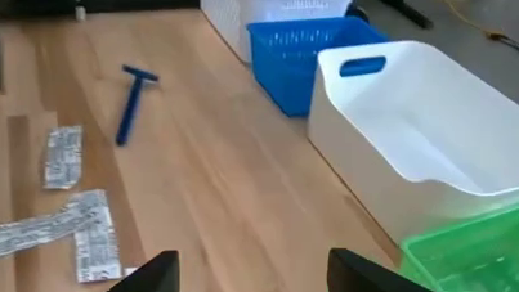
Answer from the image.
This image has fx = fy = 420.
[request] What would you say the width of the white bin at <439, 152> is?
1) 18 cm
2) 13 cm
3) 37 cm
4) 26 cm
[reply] 1)
